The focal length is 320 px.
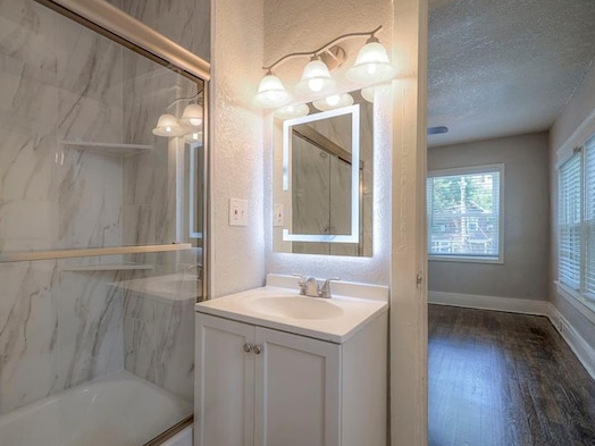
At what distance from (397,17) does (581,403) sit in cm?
255

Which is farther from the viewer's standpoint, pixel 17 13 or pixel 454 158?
pixel 454 158

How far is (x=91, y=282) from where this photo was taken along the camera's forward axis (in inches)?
63.2

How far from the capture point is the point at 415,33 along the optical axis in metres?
1.26

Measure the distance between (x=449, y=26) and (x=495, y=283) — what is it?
3485 mm

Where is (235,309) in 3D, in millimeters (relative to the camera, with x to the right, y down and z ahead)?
(-241, 335, 1210)

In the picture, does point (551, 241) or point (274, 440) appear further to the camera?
point (551, 241)

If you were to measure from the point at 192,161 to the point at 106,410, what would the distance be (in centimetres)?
131

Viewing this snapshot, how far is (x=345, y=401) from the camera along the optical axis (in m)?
0.96

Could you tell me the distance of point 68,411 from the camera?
1493mm

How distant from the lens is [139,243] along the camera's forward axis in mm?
1527

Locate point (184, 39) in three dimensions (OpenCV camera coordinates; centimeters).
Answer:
(-51, -83, 143)

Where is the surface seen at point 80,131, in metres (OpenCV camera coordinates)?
(-1.11, -0.47, 1.60)

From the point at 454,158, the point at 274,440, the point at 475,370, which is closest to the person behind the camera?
the point at 274,440

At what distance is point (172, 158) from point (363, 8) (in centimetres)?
112

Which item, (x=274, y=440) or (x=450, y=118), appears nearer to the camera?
(x=274, y=440)

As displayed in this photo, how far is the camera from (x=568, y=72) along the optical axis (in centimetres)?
268

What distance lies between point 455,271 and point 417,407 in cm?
381

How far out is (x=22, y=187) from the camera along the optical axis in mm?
1395

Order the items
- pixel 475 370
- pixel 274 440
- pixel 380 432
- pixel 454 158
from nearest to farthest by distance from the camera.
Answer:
pixel 274 440 → pixel 380 432 → pixel 475 370 → pixel 454 158

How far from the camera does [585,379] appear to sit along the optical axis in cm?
238

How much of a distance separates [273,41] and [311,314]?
1408mm

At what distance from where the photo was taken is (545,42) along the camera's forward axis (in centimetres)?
227
